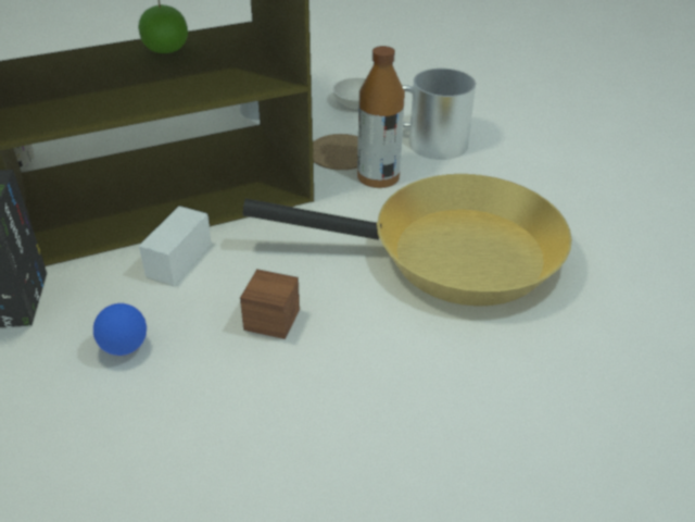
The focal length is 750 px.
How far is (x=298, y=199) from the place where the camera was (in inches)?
41.03

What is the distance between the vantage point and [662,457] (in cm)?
72.6

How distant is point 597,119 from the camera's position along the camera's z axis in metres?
1.233

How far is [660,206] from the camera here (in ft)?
3.432

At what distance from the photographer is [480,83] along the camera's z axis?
1329 mm

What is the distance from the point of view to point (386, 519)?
0.673 meters

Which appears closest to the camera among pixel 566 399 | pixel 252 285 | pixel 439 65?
pixel 566 399

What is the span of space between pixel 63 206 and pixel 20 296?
9.13 inches

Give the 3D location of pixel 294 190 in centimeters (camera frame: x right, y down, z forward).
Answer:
(-7.4, -9.9, 105.8)

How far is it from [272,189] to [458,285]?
1.029 feet

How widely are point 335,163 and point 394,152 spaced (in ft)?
0.365

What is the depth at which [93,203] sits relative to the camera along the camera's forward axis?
103.1 cm

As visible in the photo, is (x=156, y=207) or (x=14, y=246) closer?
(x=14, y=246)

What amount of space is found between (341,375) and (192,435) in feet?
0.547

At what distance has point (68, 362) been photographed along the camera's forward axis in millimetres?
814

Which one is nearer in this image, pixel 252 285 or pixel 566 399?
pixel 566 399

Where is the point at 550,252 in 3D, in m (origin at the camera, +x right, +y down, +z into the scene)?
(0.255, -0.010, 0.941)

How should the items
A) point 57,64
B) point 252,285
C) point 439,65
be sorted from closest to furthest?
1. point 252,285
2. point 57,64
3. point 439,65

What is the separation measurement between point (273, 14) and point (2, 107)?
1.170 feet

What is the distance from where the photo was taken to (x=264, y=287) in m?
0.833

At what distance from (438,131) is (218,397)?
0.536 metres

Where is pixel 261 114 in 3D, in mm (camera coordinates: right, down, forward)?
(-136, -230, 1178)

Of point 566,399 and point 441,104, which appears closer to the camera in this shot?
point 566,399
